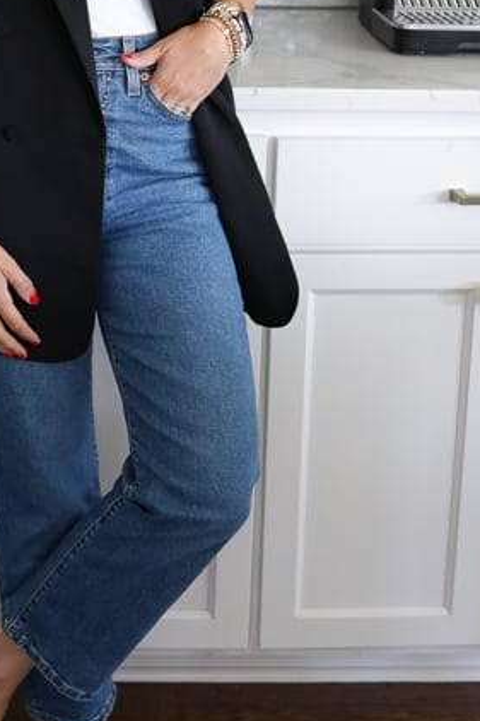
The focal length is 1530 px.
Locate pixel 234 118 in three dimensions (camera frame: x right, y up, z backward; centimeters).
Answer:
(-1, 29, -181)

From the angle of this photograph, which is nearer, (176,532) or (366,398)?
(176,532)

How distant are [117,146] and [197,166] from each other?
0.11 meters

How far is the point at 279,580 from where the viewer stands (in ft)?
7.39

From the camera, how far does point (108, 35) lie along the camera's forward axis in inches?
68.1

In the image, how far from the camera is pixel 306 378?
2.14 m

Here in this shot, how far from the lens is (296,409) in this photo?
7.07 feet

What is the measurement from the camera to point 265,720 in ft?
7.59

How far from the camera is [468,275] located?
2123mm

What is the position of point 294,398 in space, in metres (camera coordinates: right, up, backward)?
(0.08, -0.05, -2.15)

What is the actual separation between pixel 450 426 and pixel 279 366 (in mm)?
263

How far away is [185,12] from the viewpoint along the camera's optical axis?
1754mm

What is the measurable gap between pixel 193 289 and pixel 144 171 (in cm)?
15

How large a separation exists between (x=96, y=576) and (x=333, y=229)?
1.88 feet

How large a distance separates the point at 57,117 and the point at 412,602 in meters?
0.97

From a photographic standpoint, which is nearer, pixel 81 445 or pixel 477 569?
pixel 81 445

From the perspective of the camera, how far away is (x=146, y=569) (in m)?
1.82

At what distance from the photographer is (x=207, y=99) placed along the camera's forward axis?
178cm

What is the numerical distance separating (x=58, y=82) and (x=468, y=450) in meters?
0.85

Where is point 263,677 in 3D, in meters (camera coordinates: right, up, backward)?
(0.03, -0.48, -2.39)

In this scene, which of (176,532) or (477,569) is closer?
(176,532)
